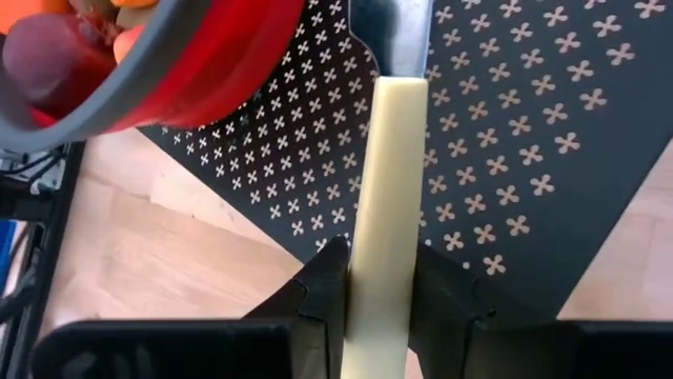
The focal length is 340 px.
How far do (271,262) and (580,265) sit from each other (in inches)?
10.91

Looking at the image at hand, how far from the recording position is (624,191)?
10.4cm

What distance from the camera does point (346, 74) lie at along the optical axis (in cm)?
16.1

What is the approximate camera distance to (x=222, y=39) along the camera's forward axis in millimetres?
127

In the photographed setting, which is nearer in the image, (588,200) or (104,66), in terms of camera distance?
(588,200)

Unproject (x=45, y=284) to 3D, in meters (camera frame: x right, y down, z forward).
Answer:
(-0.475, 0.152, 0.545)

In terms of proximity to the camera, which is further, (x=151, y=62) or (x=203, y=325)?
(x=151, y=62)

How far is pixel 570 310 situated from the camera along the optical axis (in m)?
0.216

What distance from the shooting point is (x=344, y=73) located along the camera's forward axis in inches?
6.35

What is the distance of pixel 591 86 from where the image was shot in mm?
112

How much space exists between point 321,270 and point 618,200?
0.096 metres

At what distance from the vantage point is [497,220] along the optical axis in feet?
0.398

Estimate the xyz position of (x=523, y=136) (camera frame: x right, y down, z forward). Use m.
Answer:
(0.066, -0.019, 0.121)

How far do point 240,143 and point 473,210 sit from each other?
12.7 cm

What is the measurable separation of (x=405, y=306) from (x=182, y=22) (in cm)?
10.5

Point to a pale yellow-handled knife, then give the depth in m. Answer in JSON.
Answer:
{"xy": [388, 179], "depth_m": 0.087}

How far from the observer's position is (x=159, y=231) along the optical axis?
1.421 feet

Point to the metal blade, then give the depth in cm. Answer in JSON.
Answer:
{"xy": [405, 33], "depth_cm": 10.0}

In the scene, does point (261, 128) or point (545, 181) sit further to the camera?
point (261, 128)
